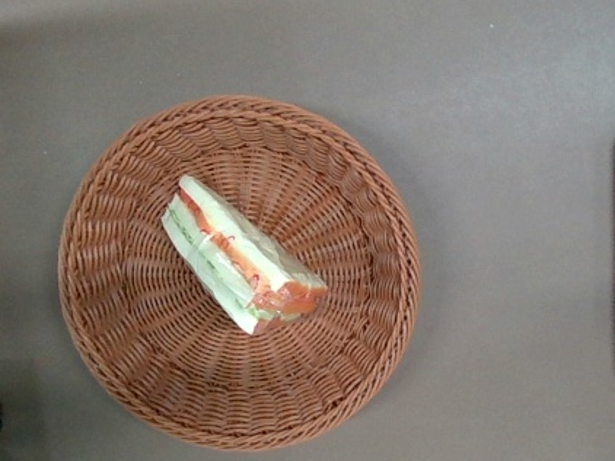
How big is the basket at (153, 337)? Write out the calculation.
True span ≈ 28.9 cm
Edges: (59, 273), (418, 273)
Span in the image = 418 - 59 = 359 px
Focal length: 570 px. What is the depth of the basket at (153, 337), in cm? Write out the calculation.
Depth = focal length × true span / span in the image = 570 × 28.9 / 359 = 45.9 cm
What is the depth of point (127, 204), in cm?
47.7
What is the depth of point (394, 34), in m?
0.485
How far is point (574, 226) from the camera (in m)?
0.521
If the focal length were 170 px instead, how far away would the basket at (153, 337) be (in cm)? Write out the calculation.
Depth = focal length × true span / span in the image = 170 × 28.9 / 359 = 13.7 cm
